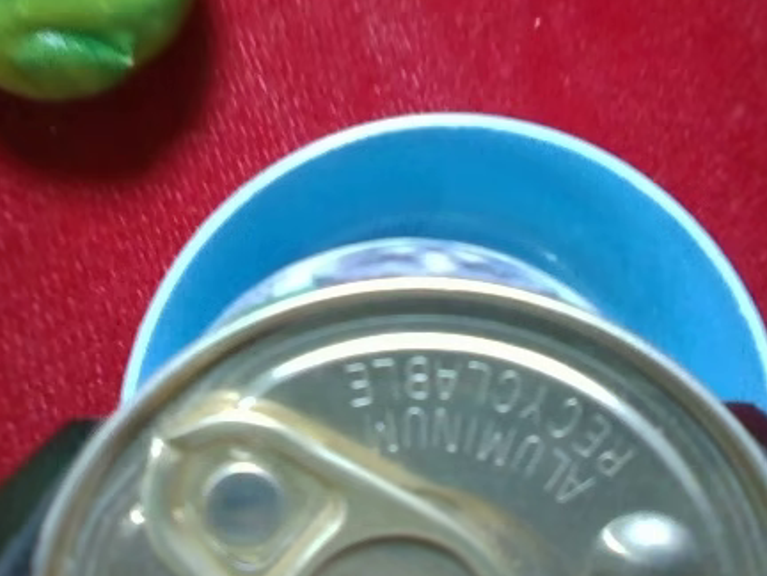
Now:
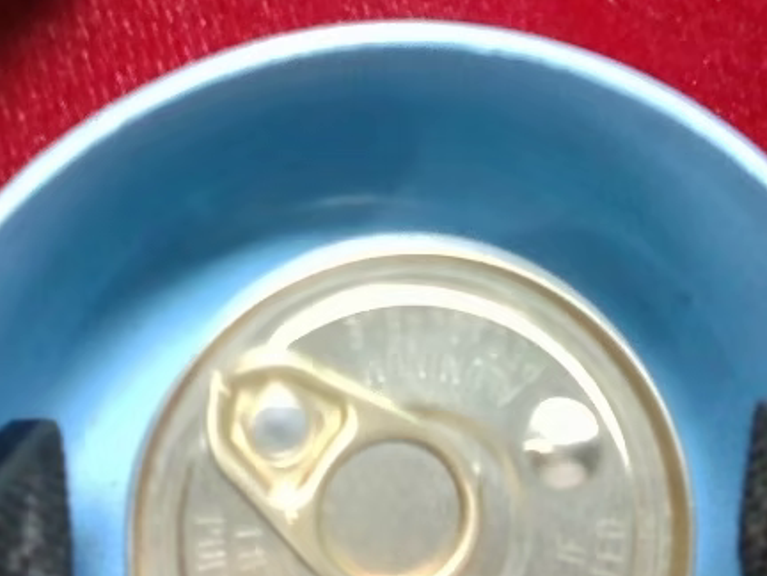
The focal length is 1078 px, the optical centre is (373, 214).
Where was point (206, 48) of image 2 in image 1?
[296, 141]
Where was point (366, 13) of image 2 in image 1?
[401, 107]
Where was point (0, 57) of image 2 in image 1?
[163, 159]
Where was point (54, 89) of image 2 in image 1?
[198, 176]
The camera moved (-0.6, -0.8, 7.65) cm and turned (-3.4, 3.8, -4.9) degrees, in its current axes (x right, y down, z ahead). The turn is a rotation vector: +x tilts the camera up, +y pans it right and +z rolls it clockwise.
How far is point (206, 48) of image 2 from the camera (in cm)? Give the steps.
Same point in image 1: (296, 141)
Lens distortion: small
Corrected for the turn = (296, 141) rotated by (3.4, -3.8, 4.9) degrees = (232, 66)
Shift in x = 232 - 206 = 26 px
Pixels from centre = 232 - 373 = -141 px
Depth = (focal length * move right - pixels from centre * move ahead) / shift = (1078 * (-0.6) - (-141) * 7.65) / 26 = (-646.8 - (-1078.65)) / 26 = 431.85 / 26 = 16.6 cm
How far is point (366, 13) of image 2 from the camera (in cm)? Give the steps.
Same point in image 1: (401, 107)
Lens distortion: small
Corrected for the turn = (401, 107) rotated by (3.4, -3.8, 4.9) degrees = (341, 42)
Shift in y = 42 - 13 = 29 px
Pixels from centre = 42 - 214 = -172 px
Depth = (focal length * move down - pixels from centre * move ahead) / shift = (1078 * (-0.8) - (-172) * 7.65) / 29 = (-862.4 - (-1315.8)) / 29 = 453.4 / 29 = 15.6 cm
